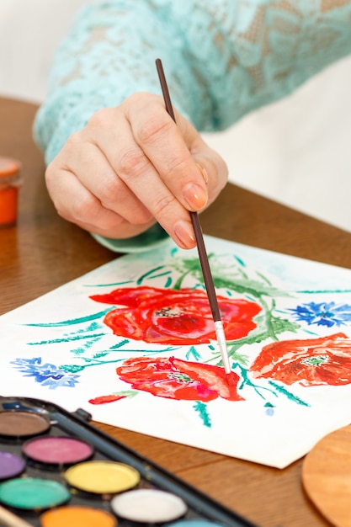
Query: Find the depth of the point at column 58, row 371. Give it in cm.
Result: 59.1 cm.
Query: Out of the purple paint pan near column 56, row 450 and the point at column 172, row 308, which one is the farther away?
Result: The point at column 172, row 308.
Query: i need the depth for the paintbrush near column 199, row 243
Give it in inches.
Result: 25.2 in.
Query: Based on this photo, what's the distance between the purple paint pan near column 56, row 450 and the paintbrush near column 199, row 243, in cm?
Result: 17.3 cm.
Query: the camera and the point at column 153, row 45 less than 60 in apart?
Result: Yes.
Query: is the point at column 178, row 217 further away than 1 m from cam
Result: No.
